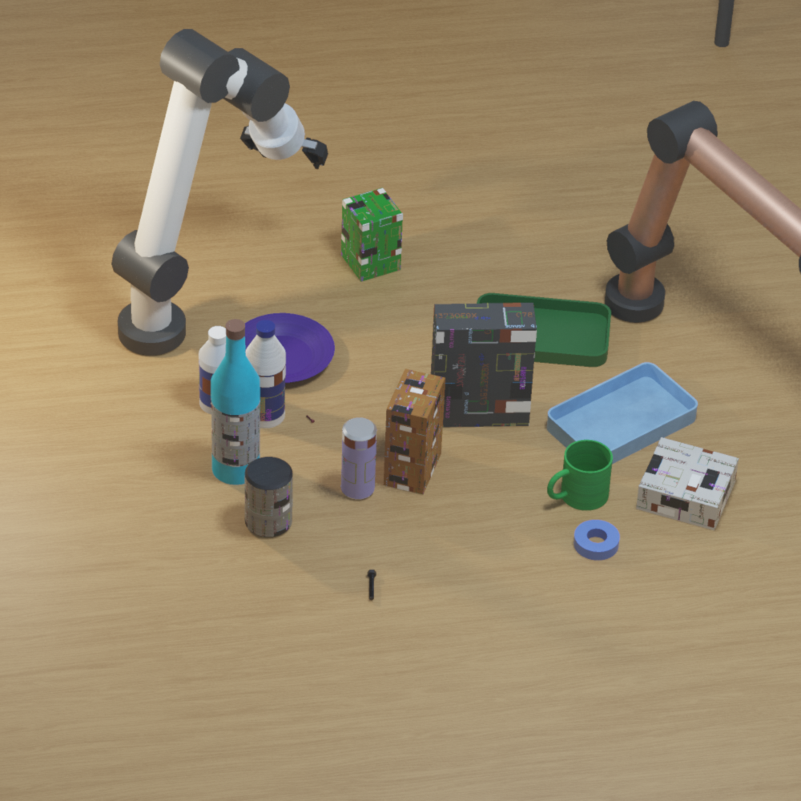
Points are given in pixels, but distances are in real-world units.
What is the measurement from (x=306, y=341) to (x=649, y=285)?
0.58 meters

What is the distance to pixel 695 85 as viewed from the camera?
5974mm

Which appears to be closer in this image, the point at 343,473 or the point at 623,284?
the point at 343,473

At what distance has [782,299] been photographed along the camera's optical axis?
5536 millimetres

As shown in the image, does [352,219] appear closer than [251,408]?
No

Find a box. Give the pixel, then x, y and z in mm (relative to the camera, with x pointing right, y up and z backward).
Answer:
(372,234), at (-48, 278, -5476)

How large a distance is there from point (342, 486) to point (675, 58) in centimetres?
131.7

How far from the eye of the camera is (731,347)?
5443 millimetres

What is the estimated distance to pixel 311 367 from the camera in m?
5.36

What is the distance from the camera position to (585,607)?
16.369ft

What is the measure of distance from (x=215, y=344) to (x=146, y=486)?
252 mm

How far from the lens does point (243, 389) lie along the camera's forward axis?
5036 mm

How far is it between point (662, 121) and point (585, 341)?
0.45 metres

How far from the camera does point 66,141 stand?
5.79m

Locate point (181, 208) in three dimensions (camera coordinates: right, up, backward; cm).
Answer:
(-35.1, 30.8, -524.9)

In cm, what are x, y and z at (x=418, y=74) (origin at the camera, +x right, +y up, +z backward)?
(3.3, 59.5, -597.3)

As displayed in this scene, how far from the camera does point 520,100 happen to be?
5.92 m

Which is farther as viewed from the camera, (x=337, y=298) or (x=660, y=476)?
(x=337, y=298)
